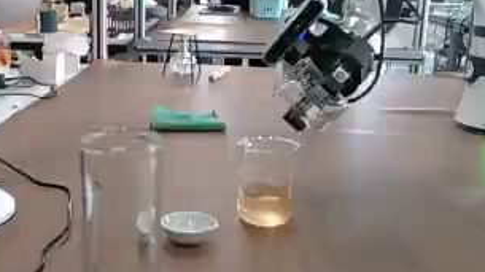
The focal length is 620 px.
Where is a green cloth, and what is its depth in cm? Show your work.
Position in the image: (166, 118)
Edge pixels: (152, 117), (223, 122)
Span in the image = √((223 − 152)² + (122 − 117)²) = 71 px
True span ≈ 14.3 cm
Depth = focal length × true span / span in the image = 620 × 14.3 / 71 = 124.9 cm
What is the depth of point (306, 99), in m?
0.834
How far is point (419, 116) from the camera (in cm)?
133.6
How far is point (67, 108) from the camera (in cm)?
138.2
